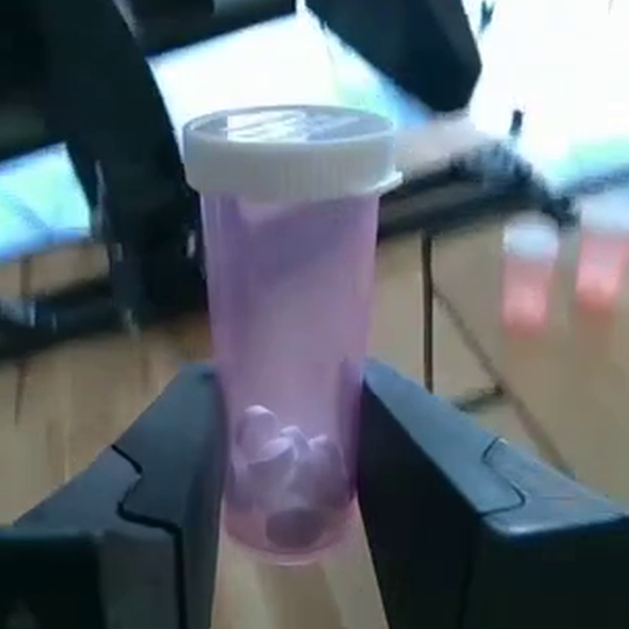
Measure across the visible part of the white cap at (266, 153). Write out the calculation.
Actual size ≈ 2.5 cm
Edge pixels: (185, 153), (394, 153)
Size in pixels = 394 − 185 = 209 px
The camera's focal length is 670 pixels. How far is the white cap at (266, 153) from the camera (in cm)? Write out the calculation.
Distance = focal length × actual size / size in pixels = 670 × 2.5 / 209 = 8.0 cm
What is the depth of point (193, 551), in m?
0.069
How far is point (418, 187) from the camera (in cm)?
71.3
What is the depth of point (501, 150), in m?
0.717
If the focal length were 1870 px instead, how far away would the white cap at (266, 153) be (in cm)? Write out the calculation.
Distance = focal length × actual size / size in pixels = 1870 × 2.5 / 209 = 22.4 cm
